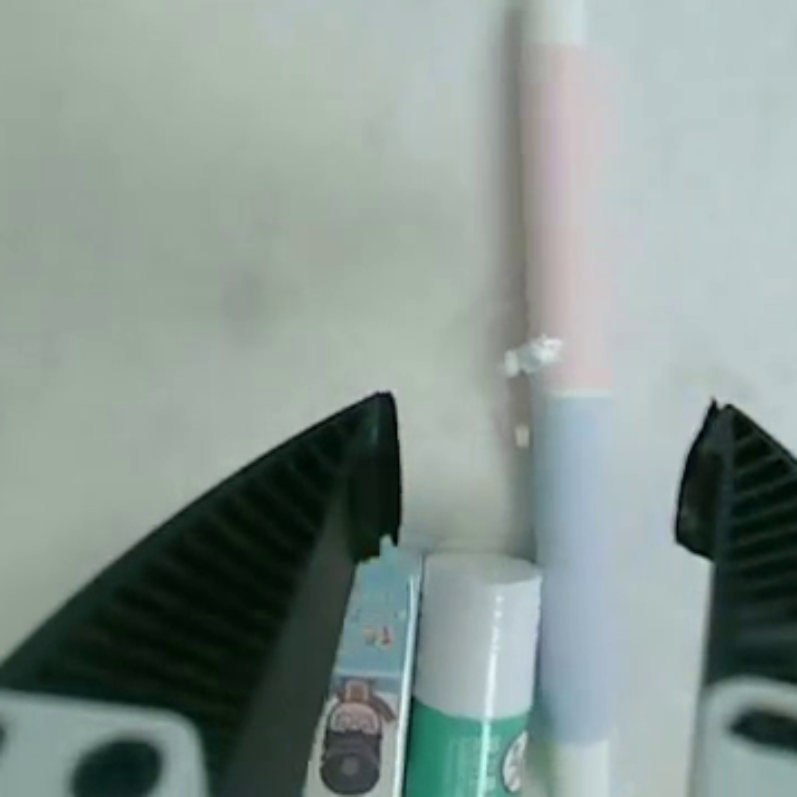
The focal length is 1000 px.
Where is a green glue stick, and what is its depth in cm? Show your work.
Pixel: (474, 664)
Endpoints: (414, 672), (532, 682)
Apparent size = √((532 - 414)² + (682 - 672)²) = 118 px
Actual size ≈ 1.9 cm
Distance = focal length · actual size / apparent size = 1000 · 1.9 / 118 = 16.1 cm
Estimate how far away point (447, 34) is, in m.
0.177
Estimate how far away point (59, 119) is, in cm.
17.4
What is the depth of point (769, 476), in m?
0.107
